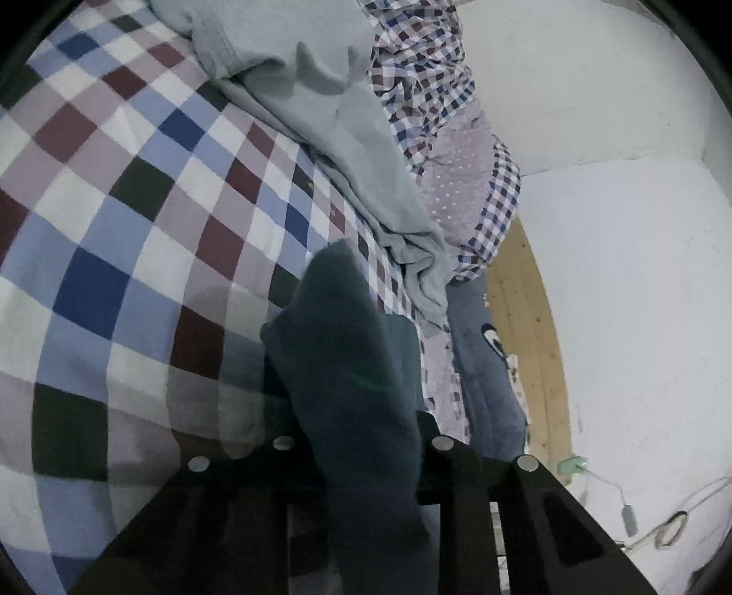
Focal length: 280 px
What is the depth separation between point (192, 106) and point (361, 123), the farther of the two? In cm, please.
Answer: 21.3 cm.
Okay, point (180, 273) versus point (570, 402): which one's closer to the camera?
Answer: Point (180, 273).
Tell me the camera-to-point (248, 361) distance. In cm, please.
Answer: 12.9 cm.
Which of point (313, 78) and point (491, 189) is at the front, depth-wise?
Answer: Point (313, 78).
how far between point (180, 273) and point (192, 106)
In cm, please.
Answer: 10.8 cm.
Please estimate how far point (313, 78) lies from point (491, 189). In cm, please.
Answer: 65.2 cm.
